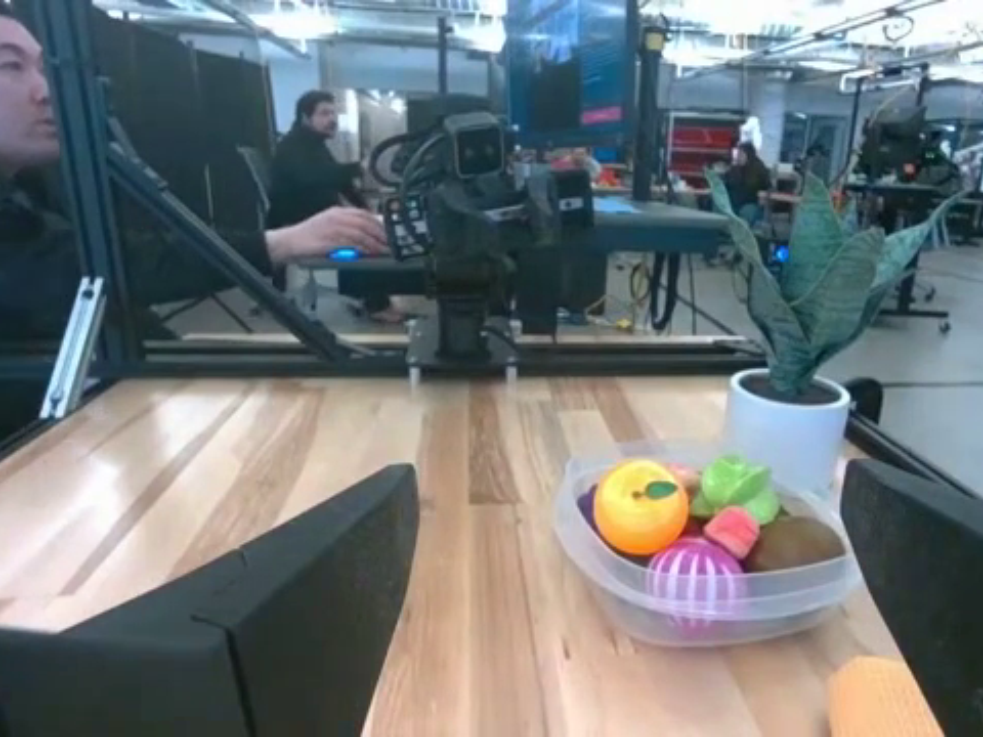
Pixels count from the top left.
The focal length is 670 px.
[request] Were the photo reflected across its vertical midline, where would the fruit at (x=697, y=576) end up, left or right?
[reply] left
[request] Would the fruit at (x=697, y=576) sit on the left once the photo is rotated through 180 degrees?
[reply] yes
